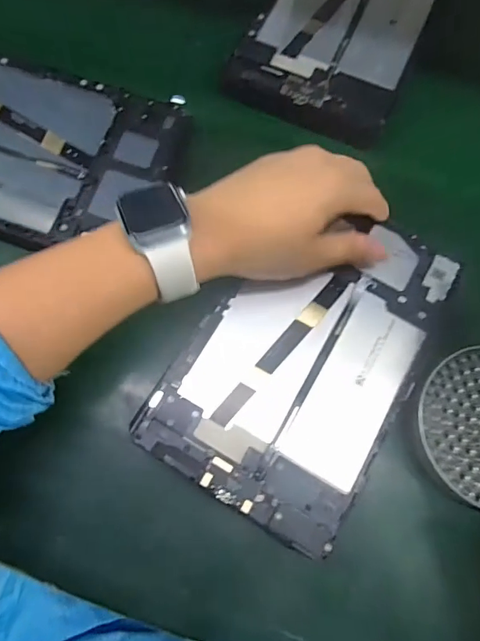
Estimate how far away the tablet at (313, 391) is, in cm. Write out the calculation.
Opposite edges: (389, 227), (219, 501)
Real size ≈ 23.4 cm
Size in the image = √((389 - 219)² + (501 - 227)²) = 322 px
Focal length ≈ 450 px
Depth = focal length · real size / size in the image = 450 · 23.4 / 322 = 32.7 cm
